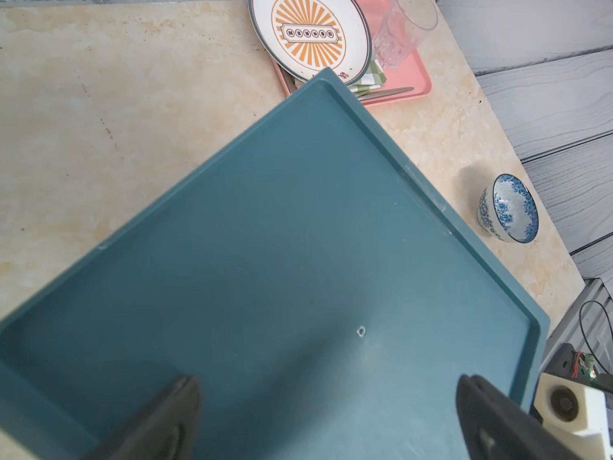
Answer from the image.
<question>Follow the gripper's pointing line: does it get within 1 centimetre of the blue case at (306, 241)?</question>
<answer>nope</answer>
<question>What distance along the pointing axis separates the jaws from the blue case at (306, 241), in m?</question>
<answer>0.053 metres</answer>
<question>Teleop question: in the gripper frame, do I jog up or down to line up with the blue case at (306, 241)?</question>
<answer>up</answer>
